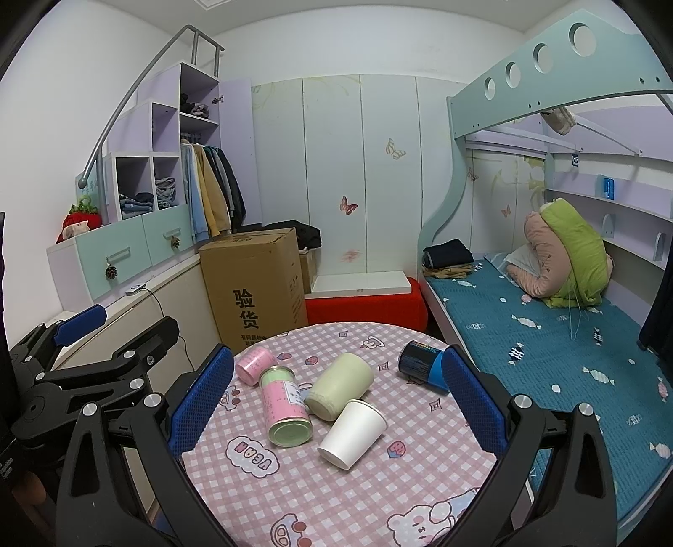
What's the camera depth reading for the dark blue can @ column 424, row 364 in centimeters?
41.2 cm
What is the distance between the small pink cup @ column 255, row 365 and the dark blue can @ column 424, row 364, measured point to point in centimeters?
31.0 cm
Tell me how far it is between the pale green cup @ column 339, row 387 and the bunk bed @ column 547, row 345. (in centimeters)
99.5 cm
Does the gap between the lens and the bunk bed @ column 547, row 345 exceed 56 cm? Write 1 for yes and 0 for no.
1
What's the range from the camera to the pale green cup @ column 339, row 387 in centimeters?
37.1 cm
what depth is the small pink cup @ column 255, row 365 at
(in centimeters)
45.6 cm
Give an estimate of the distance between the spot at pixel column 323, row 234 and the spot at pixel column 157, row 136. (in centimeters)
130.0 cm
